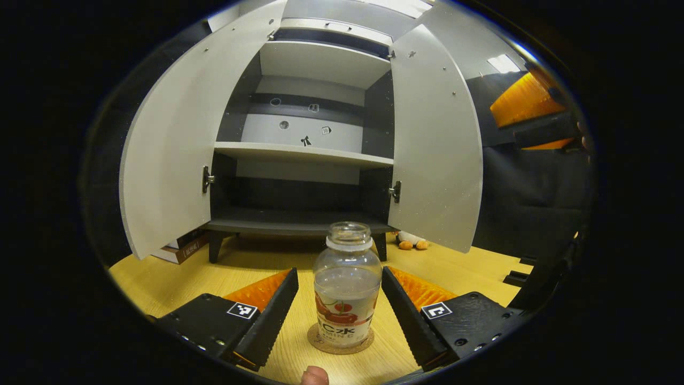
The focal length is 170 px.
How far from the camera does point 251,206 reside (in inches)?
21.75

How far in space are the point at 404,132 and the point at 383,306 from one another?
1.517 ft

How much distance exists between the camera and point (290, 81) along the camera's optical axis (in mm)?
552

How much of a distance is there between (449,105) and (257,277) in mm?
586

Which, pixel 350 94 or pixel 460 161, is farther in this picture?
pixel 350 94

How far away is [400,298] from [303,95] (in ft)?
2.495

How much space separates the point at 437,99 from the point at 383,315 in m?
0.505

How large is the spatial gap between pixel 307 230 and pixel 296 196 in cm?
25.7

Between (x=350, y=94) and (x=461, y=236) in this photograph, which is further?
(x=350, y=94)

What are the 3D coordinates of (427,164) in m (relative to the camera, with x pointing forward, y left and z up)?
(0.331, -0.185, 0.075)

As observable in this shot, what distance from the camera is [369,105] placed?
61.5 cm

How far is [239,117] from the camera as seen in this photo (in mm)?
443

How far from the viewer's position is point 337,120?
64.1 cm

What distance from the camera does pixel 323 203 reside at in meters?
0.646

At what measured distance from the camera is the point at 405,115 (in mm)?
395

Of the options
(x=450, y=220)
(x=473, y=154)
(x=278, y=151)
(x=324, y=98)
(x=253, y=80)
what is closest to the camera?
(x=473, y=154)

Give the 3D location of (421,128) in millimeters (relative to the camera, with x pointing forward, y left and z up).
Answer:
(340, -188, 178)

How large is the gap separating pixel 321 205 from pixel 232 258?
38.4 cm

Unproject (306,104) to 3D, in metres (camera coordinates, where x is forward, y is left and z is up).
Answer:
(0.591, 0.142, 0.419)

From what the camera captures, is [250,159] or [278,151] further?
[250,159]

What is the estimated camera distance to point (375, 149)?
57.4cm

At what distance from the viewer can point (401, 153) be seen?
421 mm

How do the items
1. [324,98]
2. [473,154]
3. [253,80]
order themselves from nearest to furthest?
[473,154], [253,80], [324,98]
